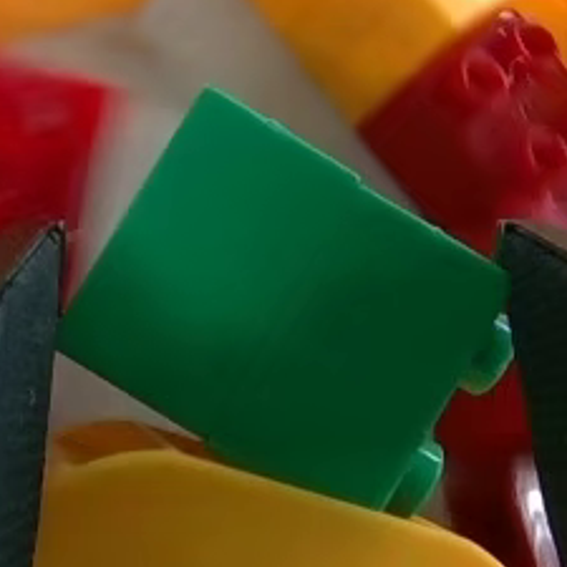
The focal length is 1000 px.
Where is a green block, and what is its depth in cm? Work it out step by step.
Pixel: (286, 313)
Edges: (127, 214), (439, 409)
Size in pixels = sqrt((439 - 127)^2 + (409 - 214)^2) = 368 px
True size ≈ 3.7 cm
Distance = focal length * true size / size in pixels = 1000 * 3.7 / 368 = 10.1 cm
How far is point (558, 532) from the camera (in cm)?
8.8
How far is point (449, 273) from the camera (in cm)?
10.1
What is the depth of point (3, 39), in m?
0.145
